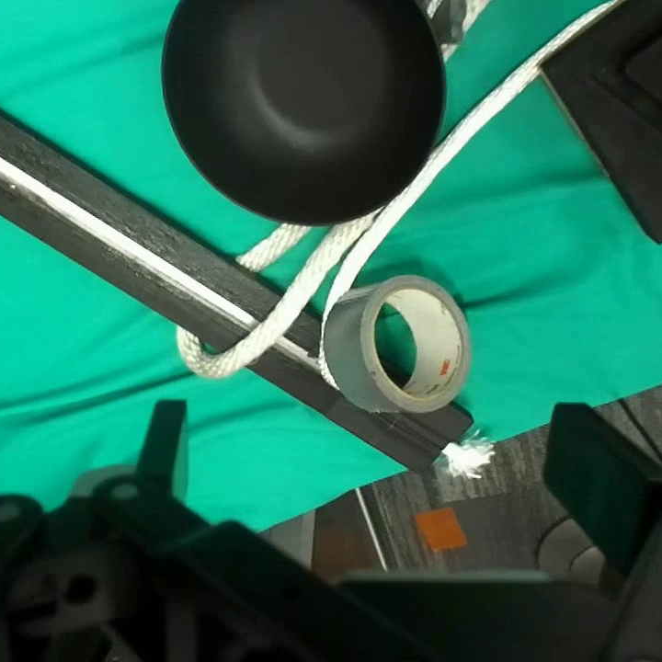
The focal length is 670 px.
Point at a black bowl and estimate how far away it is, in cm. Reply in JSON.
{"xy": [304, 110], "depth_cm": 47.2}
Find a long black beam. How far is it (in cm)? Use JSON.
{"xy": [56, 199], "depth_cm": 50.3}
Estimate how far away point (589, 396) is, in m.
0.553
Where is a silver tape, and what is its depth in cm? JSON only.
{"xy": [352, 348], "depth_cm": 46.8}
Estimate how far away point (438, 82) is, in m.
0.386
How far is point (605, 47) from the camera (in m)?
0.433
